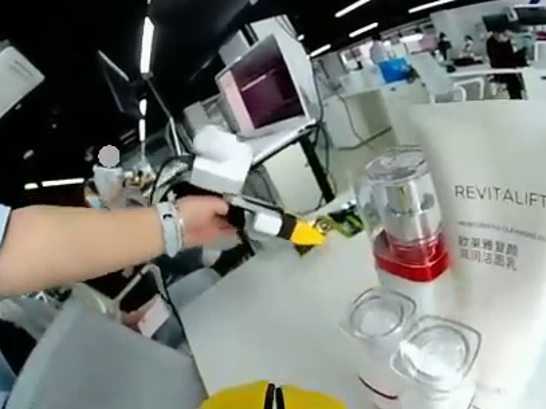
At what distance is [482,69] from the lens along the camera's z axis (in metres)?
1.888

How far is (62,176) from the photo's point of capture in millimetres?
3425

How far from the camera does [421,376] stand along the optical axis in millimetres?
69

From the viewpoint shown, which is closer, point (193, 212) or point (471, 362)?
point (471, 362)

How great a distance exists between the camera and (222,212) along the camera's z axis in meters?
0.338

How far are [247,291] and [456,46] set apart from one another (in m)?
4.739

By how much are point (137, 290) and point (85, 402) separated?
45.97 inches

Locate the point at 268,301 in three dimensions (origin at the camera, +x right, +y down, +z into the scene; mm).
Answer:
(-5, 121, 341)

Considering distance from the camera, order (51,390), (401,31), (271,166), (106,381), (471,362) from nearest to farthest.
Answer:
(471,362), (51,390), (106,381), (271,166), (401,31)

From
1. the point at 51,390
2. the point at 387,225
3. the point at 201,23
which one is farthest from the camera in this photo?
the point at 201,23

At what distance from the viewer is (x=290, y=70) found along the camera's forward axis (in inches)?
24.21

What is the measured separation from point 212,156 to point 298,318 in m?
0.205

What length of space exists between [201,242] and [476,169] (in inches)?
13.00

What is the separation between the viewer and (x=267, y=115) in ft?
2.526

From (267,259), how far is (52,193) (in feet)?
14.234

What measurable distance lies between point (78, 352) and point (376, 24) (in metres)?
5.209

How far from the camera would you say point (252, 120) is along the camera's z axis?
0.835 m

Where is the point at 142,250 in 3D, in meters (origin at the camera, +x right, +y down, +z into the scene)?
(-0.150, 0.048, 0.299)

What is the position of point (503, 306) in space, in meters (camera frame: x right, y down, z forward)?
(0.082, 0.031, 0.071)

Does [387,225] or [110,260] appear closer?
[387,225]

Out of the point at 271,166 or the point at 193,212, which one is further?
the point at 271,166

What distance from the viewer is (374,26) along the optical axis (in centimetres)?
385.5

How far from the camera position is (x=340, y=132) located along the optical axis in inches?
131.98
